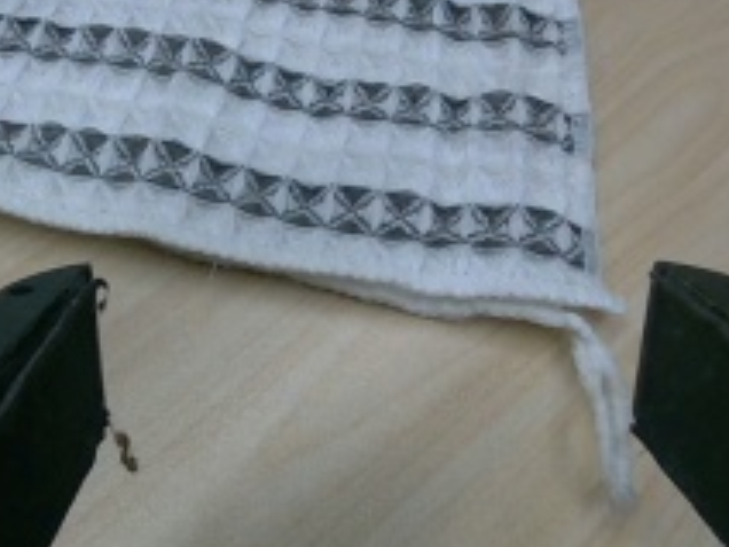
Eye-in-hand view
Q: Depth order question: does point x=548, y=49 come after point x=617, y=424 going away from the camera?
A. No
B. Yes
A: B
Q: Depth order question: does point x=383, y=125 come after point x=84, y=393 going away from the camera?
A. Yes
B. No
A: A
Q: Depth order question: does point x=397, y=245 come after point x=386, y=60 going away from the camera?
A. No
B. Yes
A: A
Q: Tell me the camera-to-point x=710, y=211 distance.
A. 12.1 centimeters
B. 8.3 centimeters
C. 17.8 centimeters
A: C
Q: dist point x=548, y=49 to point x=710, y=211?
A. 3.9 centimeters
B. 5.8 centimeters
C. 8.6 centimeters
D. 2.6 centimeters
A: B
